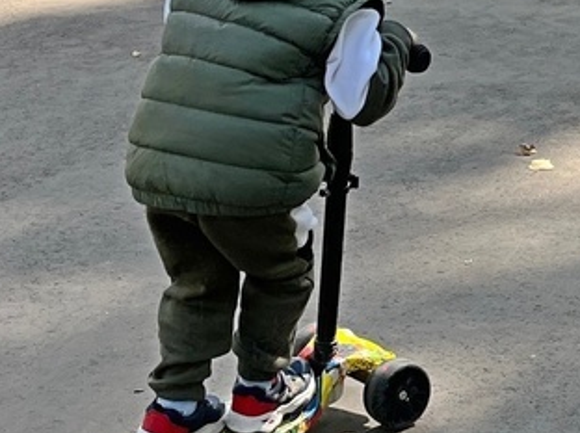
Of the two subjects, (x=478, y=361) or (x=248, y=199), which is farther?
(x=478, y=361)

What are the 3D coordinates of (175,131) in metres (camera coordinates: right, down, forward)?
(-0.20, -0.15, 2.93)

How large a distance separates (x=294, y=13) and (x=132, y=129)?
408mm

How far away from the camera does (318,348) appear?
3.38 m

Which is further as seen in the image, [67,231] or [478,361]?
[67,231]

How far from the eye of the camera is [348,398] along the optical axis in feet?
11.8

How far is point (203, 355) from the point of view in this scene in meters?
3.14

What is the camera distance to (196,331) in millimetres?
3125

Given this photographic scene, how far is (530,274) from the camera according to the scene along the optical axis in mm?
4174

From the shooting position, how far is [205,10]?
9.64 feet

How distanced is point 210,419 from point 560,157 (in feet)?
7.35

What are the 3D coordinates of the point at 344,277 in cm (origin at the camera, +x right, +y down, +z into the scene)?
(14, 16, 419)

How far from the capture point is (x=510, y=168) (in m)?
5.02

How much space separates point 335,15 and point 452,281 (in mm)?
1400

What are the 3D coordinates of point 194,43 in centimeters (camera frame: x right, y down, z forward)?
(-17, -31, 293)

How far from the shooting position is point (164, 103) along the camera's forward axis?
2.96 m

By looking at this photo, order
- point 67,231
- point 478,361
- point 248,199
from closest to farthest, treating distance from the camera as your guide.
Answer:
point 248,199, point 478,361, point 67,231

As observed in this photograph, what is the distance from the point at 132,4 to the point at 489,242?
327cm

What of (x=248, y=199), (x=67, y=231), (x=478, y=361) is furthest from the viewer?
(x=67, y=231)

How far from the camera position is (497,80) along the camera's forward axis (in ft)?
19.7

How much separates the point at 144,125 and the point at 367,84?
1.39 feet

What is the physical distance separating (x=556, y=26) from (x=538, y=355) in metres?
3.33
